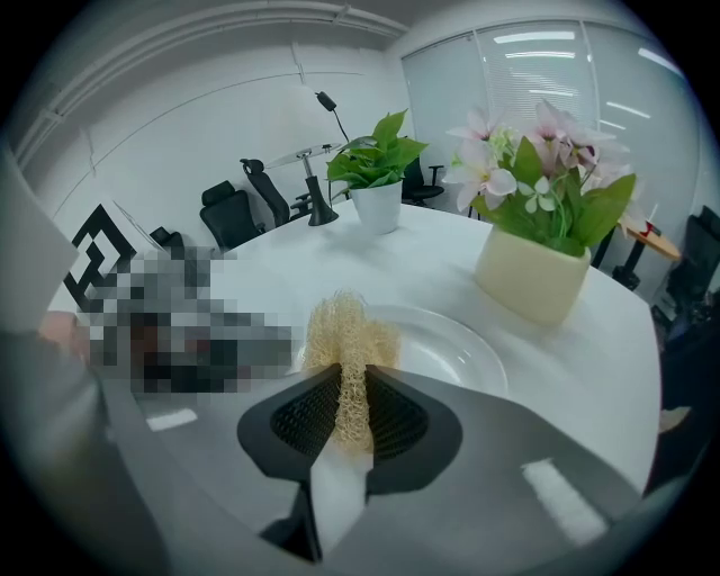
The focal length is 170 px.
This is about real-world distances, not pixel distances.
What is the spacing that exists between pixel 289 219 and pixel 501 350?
5.821 ft

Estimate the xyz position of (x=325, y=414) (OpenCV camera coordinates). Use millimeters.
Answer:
(-18, 72, 79)

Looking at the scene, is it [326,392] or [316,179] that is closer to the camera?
[326,392]

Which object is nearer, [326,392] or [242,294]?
[326,392]

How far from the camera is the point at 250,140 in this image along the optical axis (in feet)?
3.909

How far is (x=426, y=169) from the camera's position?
6.776 feet

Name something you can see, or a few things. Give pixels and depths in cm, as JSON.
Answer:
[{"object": "sponge", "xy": [349, 336], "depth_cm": 10.5}, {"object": "plate", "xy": [457, 351], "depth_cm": 12.4}]

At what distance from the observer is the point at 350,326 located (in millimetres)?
108

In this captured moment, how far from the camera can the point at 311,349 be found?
126 mm

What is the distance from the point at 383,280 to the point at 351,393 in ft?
0.508

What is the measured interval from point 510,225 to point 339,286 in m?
0.208

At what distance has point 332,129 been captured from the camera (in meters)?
0.336

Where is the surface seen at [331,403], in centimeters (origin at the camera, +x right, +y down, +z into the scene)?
(-1.5, 6.9, 8.5)

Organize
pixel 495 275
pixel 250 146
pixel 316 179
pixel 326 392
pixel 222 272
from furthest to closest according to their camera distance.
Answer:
pixel 250 146
pixel 316 179
pixel 222 272
pixel 495 275
pixel 326 392

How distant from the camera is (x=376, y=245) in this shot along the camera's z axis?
0.303 m

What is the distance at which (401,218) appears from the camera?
1.262 feet

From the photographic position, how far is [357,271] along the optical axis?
0.832 feet

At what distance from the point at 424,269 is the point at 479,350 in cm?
13.2
